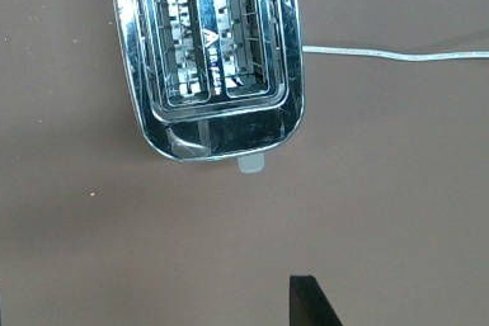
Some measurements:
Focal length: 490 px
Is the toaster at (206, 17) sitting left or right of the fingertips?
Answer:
right
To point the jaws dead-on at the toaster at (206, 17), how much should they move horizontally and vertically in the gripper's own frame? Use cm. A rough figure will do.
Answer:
right 4, up 11
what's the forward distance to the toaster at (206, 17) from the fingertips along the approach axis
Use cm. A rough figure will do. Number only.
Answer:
27
